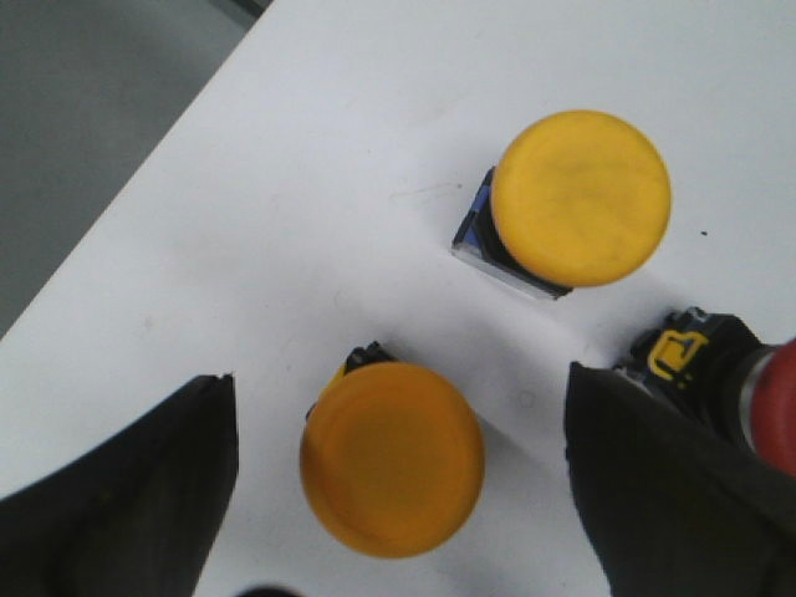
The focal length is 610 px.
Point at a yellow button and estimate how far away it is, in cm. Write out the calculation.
Pixel: (581, 193)
Opposite edges: (491, 199), (669, 199)
Apparent size = 669 - 491 = 178 px
Actual size ≈ 3.8 cm
Distance from the camera = focal length · actual size / apparent size = 610 · 3.8 / 178 = 13.0 cm
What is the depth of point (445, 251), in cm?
20.7
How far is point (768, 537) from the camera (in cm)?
6.5
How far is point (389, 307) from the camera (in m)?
0.205
